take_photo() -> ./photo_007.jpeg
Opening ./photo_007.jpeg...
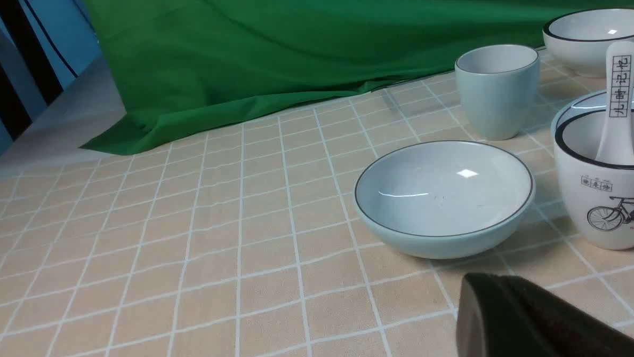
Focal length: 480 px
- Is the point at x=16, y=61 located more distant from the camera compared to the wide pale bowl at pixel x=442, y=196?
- Yes
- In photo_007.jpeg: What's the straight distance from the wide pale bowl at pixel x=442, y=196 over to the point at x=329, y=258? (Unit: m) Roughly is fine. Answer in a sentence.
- The real-world distance between the wide pale bowl at pixel x=442, y=196 and the point at x=329, y=258 is approximately 0.11 m.
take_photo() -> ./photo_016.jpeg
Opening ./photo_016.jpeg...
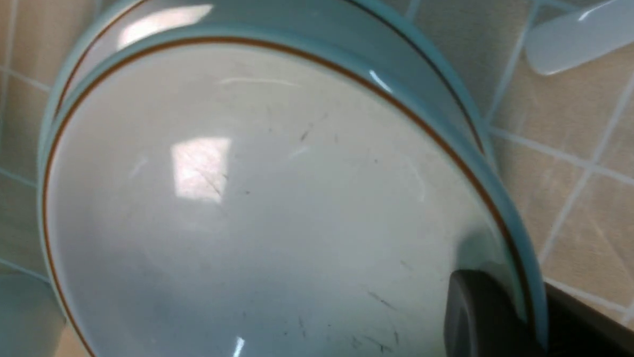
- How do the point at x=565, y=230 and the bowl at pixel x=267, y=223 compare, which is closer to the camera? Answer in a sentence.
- Of the two, the point at x=565, y=230 and the bowl at pixel x=267, y=223, the one nearest the camera is the bowl at pixel x=267, y=223.
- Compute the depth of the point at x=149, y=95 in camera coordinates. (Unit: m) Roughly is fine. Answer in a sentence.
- Judging by eye, the point at x=149, y=95 is 0.13 m from the camera.
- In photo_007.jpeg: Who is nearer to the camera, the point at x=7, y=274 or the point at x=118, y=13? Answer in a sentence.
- Of the point at x=7, y=274 and the point at x=118, y=13, nearest the camera position is the point at x=7, y=274.
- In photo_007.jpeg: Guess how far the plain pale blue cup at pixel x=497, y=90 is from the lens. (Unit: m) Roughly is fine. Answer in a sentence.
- From the lens, the plain pale blue cup at pixel x=497, y=90 is about 0.43 m away.
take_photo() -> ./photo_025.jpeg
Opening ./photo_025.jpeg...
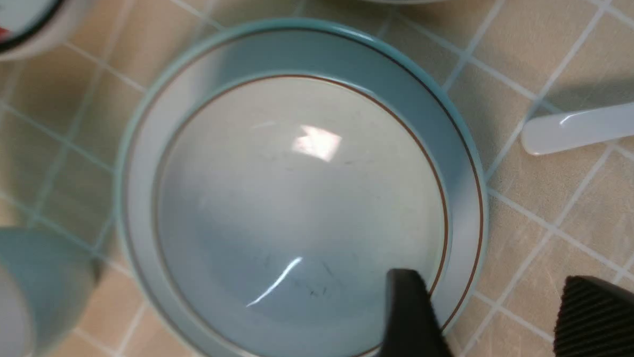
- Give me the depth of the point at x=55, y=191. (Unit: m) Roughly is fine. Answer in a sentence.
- In camera coordinates, the point at x=55, y=191 has a depth of 0.25 m.
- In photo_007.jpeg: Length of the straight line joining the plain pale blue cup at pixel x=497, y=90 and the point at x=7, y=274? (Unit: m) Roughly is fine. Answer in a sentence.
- Measured point to point, the plain pale blue cup at pixel x=497, y=90 and the point at x=7, y=274 are 0.48 m apart.
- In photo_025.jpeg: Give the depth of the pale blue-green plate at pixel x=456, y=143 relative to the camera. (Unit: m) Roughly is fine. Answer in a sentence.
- The camera is separated from the pale blue-green plate at pixel x=456, y=143 by 0.21 m.
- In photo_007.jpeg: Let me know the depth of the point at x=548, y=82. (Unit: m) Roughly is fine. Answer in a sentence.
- Seen from the camera, the point at x=548, y=82 lies at a depth of 0.55 m.
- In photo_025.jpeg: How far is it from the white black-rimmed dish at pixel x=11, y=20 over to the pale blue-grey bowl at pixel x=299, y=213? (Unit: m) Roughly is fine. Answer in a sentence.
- The direct distance between the white black-rimmed dish at pixel x=11, y=20 and the pale blue-grey bowl at pixel x=299, y=213 works out to 0.14 m.
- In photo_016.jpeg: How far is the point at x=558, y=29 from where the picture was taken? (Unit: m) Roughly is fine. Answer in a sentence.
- The camera is separated from the point at x=558, y=29 by 0.16 m.
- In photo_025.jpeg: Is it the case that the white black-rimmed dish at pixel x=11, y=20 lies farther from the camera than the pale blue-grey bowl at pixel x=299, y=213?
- No
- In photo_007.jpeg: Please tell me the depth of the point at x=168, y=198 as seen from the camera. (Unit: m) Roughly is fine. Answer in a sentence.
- The z-distance from the camera to the point at x=168, y=198 is 0.50 m.
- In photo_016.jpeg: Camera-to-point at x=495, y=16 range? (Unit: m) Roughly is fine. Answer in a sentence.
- The point at x=495, y=16 sits 0.17 m from the camera.
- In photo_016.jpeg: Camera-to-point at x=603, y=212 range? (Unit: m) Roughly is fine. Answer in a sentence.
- The distance between the camera and the point at x=603, y=212 comes out to 0.17 m.
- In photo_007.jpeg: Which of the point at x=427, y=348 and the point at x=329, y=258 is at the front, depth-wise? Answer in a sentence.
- From the camera's viewpoint, the closer of the point at x=427, y=348 and the point at x=329, y=258 is the point at x=427, y=348.
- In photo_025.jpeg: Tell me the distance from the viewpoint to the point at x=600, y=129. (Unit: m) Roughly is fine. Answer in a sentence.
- The distance between the camera and the point at x=600, y=129 comes out to 0.21 m.
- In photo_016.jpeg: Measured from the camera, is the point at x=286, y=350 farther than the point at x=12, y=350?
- No
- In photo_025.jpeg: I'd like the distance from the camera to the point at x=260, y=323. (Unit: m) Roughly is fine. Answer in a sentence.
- The camera is separated from the point at x=260, y=323 by 0.23 m.
